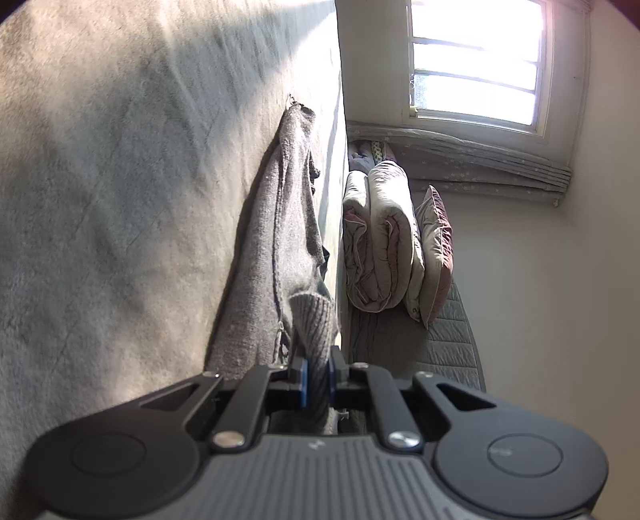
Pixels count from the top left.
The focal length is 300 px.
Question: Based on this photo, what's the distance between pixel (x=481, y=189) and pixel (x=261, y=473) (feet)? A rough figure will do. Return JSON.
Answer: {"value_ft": 9}

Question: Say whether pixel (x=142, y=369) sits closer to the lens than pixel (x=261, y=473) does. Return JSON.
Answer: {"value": false}

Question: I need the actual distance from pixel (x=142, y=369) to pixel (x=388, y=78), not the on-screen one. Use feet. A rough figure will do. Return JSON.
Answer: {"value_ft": 8}

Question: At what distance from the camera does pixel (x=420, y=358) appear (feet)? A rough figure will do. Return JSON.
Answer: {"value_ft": 4}

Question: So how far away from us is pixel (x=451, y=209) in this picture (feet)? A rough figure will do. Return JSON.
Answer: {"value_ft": 7}

